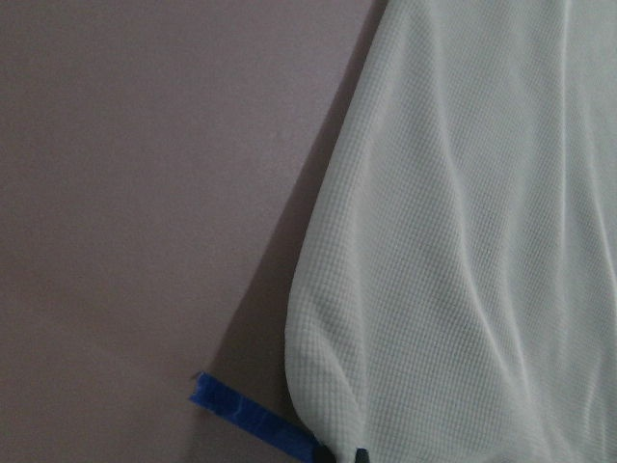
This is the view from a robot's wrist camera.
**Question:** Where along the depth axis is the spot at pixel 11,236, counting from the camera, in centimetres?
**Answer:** I'd estimate 12.9 centimetres.

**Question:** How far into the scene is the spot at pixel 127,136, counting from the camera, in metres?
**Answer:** The spot at pixel 127,136 sits about 0.145 metres away.

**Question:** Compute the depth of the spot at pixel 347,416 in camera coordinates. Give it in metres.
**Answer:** I'd say 0.155 metres.

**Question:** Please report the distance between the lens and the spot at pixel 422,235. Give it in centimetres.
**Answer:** 20.6 centimetres.

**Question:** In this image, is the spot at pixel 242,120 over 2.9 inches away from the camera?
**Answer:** yep

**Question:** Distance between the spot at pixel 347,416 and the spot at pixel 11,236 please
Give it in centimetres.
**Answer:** About 12.0 centimetres.

